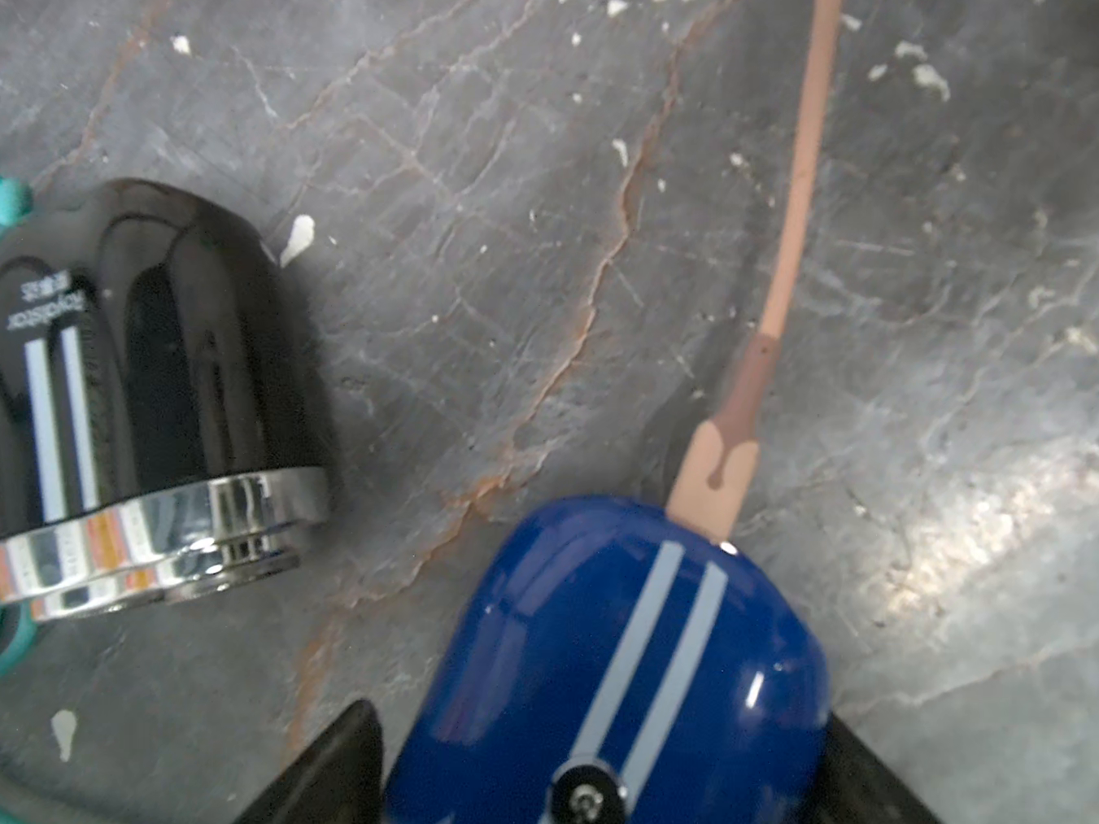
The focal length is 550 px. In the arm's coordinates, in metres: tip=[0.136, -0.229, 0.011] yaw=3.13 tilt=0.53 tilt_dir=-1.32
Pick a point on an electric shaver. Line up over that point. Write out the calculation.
Electric shaver: at (615, 643)
Where the gripper would land: (586, 719)
Error right in the image ≈ 0.008 m
Error up in the image ≈ 0.020 m
Image right, in the arm's axes = (cos(yaw), sin(yaw)) = (cos(3.13), sin(3.13)) = (-1.000, 0.012)
Image up, in the arm's axes = (-sin(yaw), cos(yaw)) = (-0.012, -1.000)
Move = error right * image right + error up * image up = 0.008 * (-1.000, 0.012) + 0.020 * (-0.012, -1.000) = (-0.008, -0.020) m
Target = tip + move = (0.136, -0.229) + (-0.008, -0.020) = (0.128, -0.249) m
Length of the move = sqrt((-0.008)^2 + (-0.020)^2) = 0.022 m
Lined up before moving (within 0.02 m)? 0.022 >= 0.02, so no
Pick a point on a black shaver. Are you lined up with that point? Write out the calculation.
Black shaver: at (150, 389)
Where the gripper would land: (586, 719)
Error right in the image ≈ -0.068 m
Error up in the image ≈ 0.053 m
Image right, in the arm's axes = (cos(yaw), sin(yaw)) = (cos(3.13), sin(3.13)) = (-1.000, 0.012)
Image up, in the arm's axes = (-sin(yaw), cos(yaw)) = (-0.012, -1.000)
Move = error right * image right + error up * image up = -0.068 * (-1.000, 0.012) + 0.053 * (-0.012, -1.000) = (0.067, -0.054) m
Target = tip + move = (0.136, -0.229) + (0.067, -0.054) = (0.203, -0.283) m
Length of the move = sqrt(0.067^2 + (-0.054)^2) = 0.086 m
Lined up (within 0.02 m)? 0.086 >= 0.02, so no
